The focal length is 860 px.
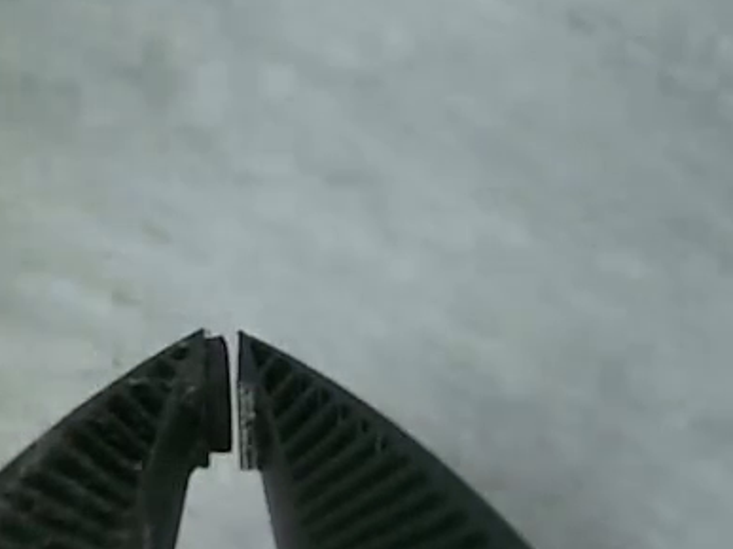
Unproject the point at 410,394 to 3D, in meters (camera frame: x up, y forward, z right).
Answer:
(-0.037, 0.266, 0.013)

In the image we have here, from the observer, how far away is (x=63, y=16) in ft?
0.706

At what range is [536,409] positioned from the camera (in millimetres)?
276

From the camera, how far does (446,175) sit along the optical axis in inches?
9.73

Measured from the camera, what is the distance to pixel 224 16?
22.3 centimetres

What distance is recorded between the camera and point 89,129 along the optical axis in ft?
0.739

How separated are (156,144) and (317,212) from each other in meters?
0.049

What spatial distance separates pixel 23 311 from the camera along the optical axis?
0.237 meters

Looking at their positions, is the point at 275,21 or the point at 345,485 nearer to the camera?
the point at 345,485

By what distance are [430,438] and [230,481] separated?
0.063 meters

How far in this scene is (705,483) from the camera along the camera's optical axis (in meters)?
0.295

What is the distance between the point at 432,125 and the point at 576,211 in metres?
0.051

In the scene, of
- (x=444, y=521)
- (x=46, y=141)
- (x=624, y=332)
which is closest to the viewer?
(x=444, y=521)

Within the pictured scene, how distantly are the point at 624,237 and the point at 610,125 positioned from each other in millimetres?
34

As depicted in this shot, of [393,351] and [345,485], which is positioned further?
[393,351]

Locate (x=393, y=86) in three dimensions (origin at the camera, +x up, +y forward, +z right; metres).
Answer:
(0.052, 0.237, 0.007)

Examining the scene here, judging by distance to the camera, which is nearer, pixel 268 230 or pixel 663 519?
pixel 268 230

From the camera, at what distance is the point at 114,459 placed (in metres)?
0.101

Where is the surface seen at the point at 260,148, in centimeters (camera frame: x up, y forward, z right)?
(3.5, 23.5, -2.9)

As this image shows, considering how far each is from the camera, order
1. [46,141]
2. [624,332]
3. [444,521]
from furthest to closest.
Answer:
[624,332], [46,141], [444,521]

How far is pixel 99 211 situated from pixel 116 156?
16mm

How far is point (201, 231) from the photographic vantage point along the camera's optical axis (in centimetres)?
23.9

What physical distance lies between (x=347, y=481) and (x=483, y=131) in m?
0.160
